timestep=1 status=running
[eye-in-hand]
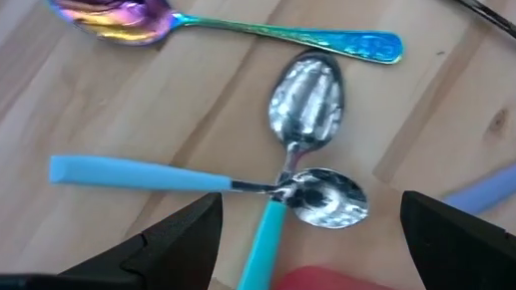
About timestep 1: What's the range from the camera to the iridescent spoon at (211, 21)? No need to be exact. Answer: 7 in.
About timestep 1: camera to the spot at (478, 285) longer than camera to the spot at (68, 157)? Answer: No.
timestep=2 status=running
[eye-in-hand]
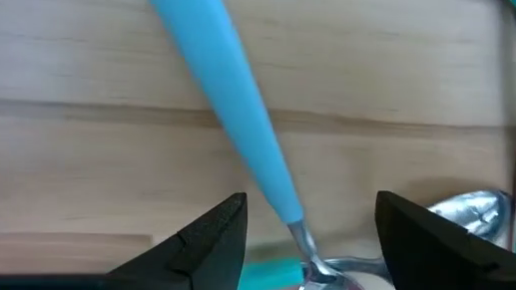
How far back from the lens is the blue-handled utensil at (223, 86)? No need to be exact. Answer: 3 in.
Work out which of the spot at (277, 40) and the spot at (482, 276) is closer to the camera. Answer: The spot at (482, 276).
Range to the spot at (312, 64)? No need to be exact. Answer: 4 in.
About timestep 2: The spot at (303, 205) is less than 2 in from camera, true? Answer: No.
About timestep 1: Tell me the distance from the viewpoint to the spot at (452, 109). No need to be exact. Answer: 7 in.
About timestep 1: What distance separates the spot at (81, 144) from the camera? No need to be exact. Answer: 7 in.
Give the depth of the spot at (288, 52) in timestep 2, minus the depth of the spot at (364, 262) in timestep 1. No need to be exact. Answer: -4 in.
